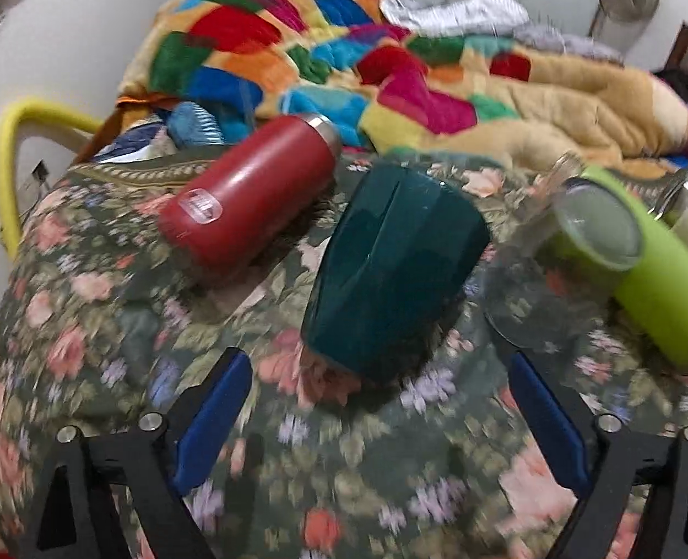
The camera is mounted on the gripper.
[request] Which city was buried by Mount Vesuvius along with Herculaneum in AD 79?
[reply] Pompeii was buried by the eruption of Mount Vesuvius in AD 79.
[request] How much distance lies between the red flask at (258, 191) and the point at (660, 285), point to point?
[reply] Around 24.5 cm.
[request] Which would the camera see as farther away: the red flask at (258, 191) or the floral bedspread at (357, 500)?
[reply] The red flask is more distant.
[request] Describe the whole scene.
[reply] Several drink containers lie on a dark floral cloth, including a red flask, a dark teal cup, a clear container and a lime green item. A colourful patchwork-patterned blanket is bunched up behind them. Two dark gripper fingers with blue pads reach in from the bottom corners.
[request] If I'm looking through this camera, how far away is the dark teal cup at (395, 269)?
[reply] Maybe 12.9 cm.
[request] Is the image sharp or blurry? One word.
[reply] Blurry
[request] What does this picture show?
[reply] A gripper faces a few drink containers lying on a floral fabric surface with a colourful blanket behind.
